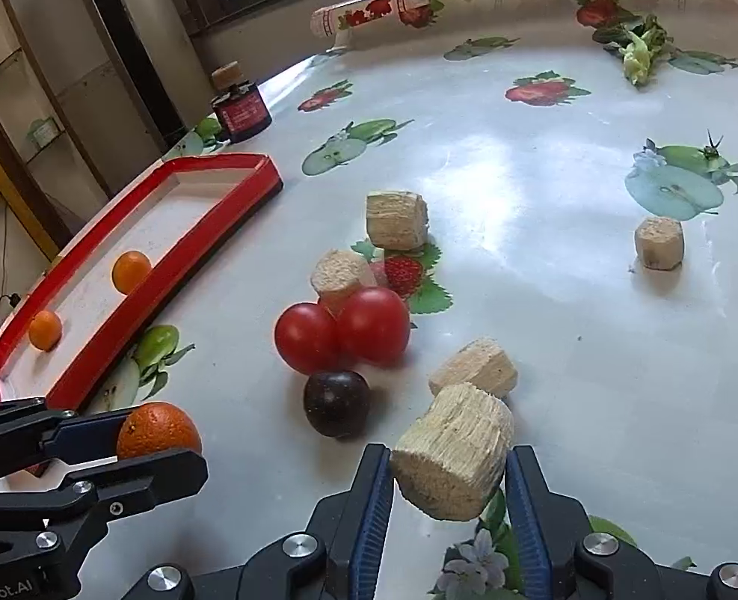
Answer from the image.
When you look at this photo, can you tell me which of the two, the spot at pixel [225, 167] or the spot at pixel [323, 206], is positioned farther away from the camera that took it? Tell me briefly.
Farther: the spot at pixel [225, 167]

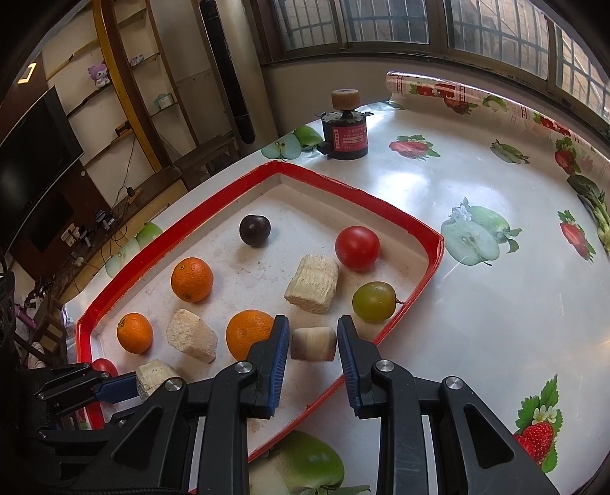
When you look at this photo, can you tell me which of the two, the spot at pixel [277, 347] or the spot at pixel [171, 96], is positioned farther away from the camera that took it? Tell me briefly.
Farther: the spot at pixel [171, 96]

